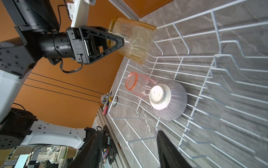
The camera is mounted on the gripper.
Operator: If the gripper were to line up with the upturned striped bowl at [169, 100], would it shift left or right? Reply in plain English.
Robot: To reach the upturned striped bowl at [169, 100], the hand has to go right.
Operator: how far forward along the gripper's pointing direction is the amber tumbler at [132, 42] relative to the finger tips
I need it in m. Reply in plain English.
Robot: The approach-axis offset between the TCP and the amber tumbler at [132, 42] is 0.148m.
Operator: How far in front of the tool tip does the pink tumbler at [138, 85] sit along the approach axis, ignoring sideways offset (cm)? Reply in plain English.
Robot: Along the tool axis, the pink tumbler at [138, 85] sits beyond the tool tip by 20.8cm.
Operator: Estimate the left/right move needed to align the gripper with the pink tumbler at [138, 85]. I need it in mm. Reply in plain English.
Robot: The left-right offset of the pink tumbler at [138, 85] with respect to the end effector is 26mm right.
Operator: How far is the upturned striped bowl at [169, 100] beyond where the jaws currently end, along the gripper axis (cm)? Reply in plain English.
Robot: Depth-wise, along the approach, the upturned striped bowl at [169, 100] lies in front of the fingers by 12.9cm.
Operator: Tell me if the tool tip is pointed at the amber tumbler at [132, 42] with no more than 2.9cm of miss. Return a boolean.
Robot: False
